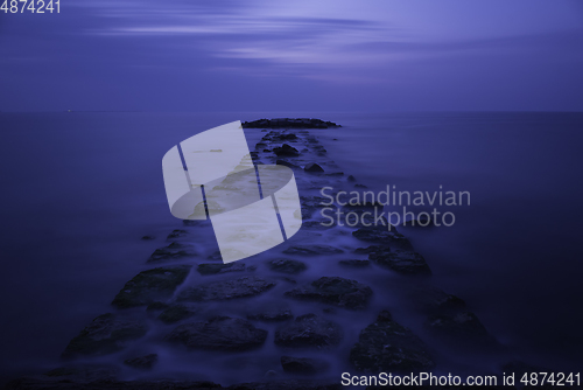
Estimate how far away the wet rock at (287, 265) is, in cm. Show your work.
Edge pixels: (268, 262), (306, 268)
Actual span ≈ 34.8 cm
Span in pixels = √((306 − 268)² + (268 − 262)²) = 38 px
Focal length ≈ 370 px
Distance = focal length × actual span / span in pixels = 370 × 34.8 / 38 = 338.8 cm
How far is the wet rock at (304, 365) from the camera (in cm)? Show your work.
Edge pixels: (280, 362), (328, 366)
Actual span ≈ 26.8 cm
Span in pixels = √((328 − 280)² + (366 − 362)²) = 48 px
Distance = focal length × actual span / span in pixels = 370 × 26.8 / 48 = 206.6 cm
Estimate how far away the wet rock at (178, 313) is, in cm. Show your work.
Edge pixels: (159, 319), (192, 306)
Actual span ≈ 24.3 cm
Span in pixels = √((192 − 159)² + (319 − 306)²) = 35 px
Distance = focal length × actual span / span in pixels = 370 × 24.3 / 35 = 256.9 cm
